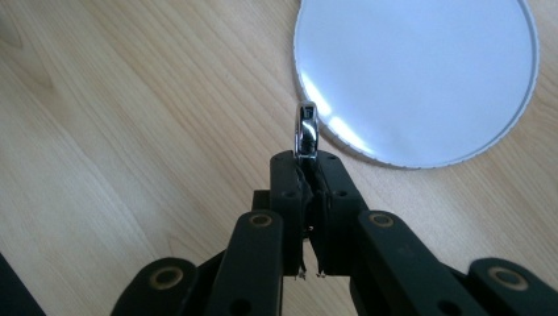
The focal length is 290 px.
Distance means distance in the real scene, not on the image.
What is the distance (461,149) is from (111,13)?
27.4 centimetres

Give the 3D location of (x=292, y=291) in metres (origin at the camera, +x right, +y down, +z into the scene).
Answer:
(0.010, 0.093, 0.198)

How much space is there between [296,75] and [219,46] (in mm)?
64

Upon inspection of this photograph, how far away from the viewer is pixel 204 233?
20.2 cm

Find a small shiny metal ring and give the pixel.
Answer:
[305, 131]

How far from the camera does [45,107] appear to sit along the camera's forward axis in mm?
212

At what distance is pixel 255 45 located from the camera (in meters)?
0.21

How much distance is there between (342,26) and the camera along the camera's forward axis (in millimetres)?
202

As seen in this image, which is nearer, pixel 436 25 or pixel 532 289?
pixel 532 289

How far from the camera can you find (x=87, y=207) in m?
0.20

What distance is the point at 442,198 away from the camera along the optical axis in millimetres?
202

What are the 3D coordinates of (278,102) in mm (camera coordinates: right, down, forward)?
(0, -41, 209)

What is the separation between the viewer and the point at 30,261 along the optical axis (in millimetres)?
202

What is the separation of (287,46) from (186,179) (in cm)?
12.3

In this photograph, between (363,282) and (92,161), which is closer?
(363,282)

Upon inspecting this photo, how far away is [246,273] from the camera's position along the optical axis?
0.179ft

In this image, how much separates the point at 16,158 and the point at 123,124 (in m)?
0.08
